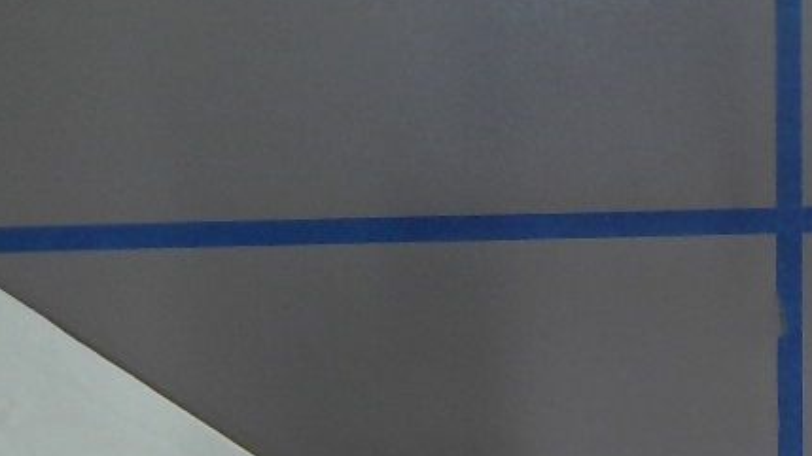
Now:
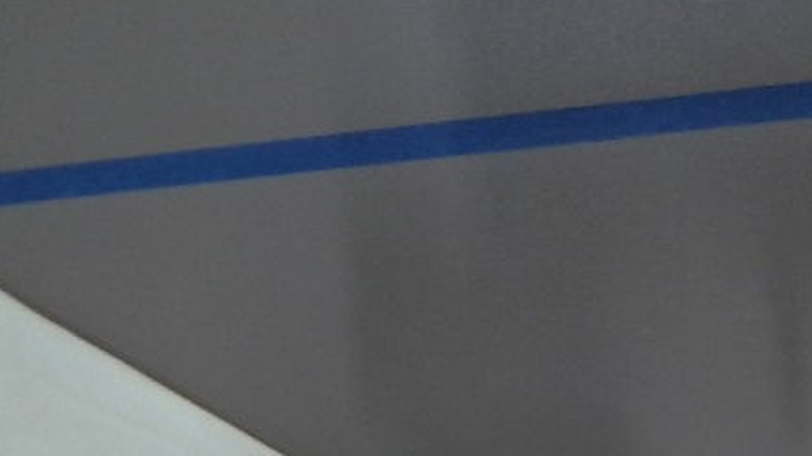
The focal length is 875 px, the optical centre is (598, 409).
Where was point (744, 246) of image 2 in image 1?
[617, 323]
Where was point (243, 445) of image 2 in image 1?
[226, 446]
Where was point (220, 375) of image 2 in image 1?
[212, 391]
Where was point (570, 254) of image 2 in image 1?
[489, 319]
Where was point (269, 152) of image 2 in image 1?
[266, 226]
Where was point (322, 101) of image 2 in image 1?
[310, 192]
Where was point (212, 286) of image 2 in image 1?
[213, 323]
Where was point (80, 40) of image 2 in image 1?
[125, 130]
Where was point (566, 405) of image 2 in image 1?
[479, 431]
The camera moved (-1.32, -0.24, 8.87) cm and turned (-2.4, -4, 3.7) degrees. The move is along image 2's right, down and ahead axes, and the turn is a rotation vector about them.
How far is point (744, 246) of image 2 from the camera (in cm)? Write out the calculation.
Match in image 1: (617, 323)
Lens distortion: small
Corrected for the turn = (617, 323) rotated by (2.4, 4, -3.7) degrees = (672, 282)
Shift in x = 672 - 744 = -72 px
Pixels from centre = 672 - 598 = 74 px
Depth = (focal length * move right - pixels from centre * move ahead) / shift = (875 * (-1.32) - 74 * 8.87) / (-72) = (-1155 - 656.38) / (-72) = -1811.38 / (-72) = 25.2 cm
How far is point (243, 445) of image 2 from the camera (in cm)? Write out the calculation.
Match in image 1: (226, 446)
Lens distortion: small
Corrected for the turn = (226, 446) rotated by (2.4, 4, -3.7) degrees = (298, 430)
Shift in x = 298 - 243 = 55 px
Pixels from centre = 298 - 598 = -300 px
Depth = (focal length * move right - pixels from centre * move ahead) / shift = (875 * (-1.32) - (-300) * 8.87) / 55 = (-1155 - (-2661)) / 55 = 1506 / 55 = 27.4 cm
